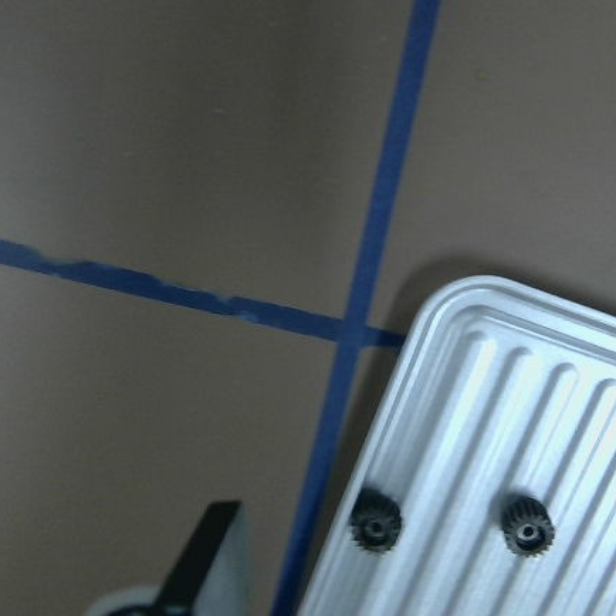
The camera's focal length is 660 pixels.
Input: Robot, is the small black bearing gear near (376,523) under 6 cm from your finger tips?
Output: no
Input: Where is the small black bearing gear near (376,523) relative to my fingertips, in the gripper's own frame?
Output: 1.9 cm to the left; 6.1 cm down; 11.6 cm forward
